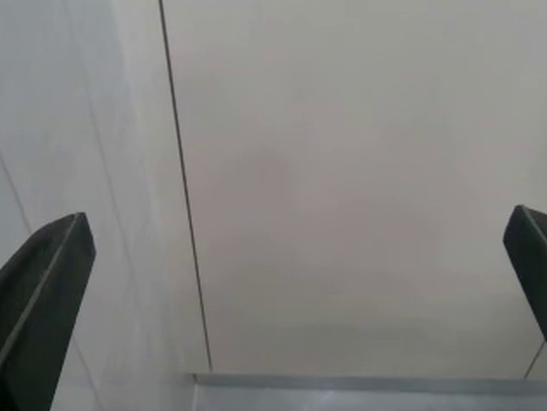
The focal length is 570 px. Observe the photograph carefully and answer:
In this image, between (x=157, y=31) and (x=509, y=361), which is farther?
(x=509, y=361)

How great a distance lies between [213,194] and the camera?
0.489 meters

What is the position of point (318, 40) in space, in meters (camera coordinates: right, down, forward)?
(0.031, -0.113, 0.401)

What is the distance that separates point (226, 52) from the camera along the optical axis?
0.403m

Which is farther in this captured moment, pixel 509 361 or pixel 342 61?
pixel 509 361

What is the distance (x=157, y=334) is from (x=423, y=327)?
299mm

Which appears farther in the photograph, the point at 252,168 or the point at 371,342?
the point at 371,342

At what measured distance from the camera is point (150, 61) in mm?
406

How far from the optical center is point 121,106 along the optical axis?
0.406m

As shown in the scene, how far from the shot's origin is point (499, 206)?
516 mm

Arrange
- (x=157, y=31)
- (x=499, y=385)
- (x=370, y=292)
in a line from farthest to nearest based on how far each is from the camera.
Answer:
(x=499, y=385) → (x=370, y=292) → (x=157, y=31)

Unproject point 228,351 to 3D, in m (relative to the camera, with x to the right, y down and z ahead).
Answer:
(-0.054, 0.173, 0.656)

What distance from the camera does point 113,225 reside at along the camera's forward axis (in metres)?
0.401

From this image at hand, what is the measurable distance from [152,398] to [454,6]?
1.399ft

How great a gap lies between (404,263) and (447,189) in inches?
3.81

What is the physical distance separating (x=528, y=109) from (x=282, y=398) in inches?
20.83

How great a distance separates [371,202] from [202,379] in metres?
0.427

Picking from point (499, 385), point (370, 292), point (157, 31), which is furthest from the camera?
point (499, 385)

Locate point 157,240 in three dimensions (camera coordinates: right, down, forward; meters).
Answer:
(-0.108, 0.033, 0.522)

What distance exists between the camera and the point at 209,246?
532 millimetres

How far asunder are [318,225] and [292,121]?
4.54 inches

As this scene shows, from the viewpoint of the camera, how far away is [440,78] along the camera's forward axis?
426 mm

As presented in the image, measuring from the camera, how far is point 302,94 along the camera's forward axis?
428 mm
